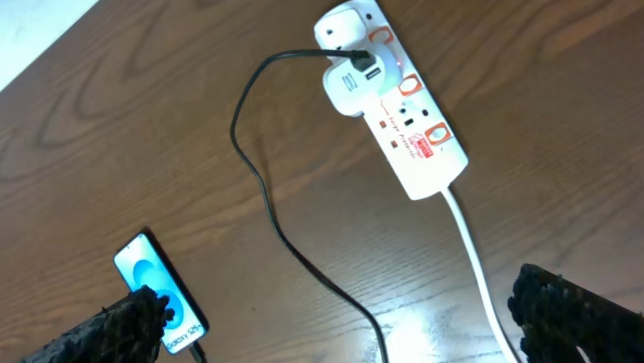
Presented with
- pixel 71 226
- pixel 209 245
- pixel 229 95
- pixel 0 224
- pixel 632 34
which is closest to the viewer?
pixel 632 34

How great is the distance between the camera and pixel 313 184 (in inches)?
15.62

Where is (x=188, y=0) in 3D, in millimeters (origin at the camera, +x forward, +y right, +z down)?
(423, -162, -219)

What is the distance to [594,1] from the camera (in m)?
0.305

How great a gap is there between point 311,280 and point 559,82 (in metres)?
0.322

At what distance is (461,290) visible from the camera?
1.176ft

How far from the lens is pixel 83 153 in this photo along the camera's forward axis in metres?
0.494

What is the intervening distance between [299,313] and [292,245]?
0.082m

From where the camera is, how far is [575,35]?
312 millimetres

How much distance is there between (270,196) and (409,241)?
0.540 ft

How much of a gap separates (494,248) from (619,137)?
0.145m

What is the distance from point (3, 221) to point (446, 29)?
69.4 centimetres

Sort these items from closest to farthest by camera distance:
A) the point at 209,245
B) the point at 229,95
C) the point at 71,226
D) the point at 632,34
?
the point at 632,34 → the point at 229,95 → the point at 209,245 → the point at 71,226

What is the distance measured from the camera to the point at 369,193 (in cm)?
37.8

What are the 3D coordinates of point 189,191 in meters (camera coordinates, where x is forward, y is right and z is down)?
(0.447, -0.167, 0.013)

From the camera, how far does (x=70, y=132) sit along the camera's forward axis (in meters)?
0.498

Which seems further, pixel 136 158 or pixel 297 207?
pixel 136 158

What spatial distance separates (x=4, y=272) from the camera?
56.6cm

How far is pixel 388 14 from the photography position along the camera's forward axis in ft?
1.172

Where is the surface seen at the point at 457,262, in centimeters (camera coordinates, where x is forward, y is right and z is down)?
(35.7, 13.8, 8.2)

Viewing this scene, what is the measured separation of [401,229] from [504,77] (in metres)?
0.179

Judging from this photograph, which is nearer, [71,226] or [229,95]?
[229,95]
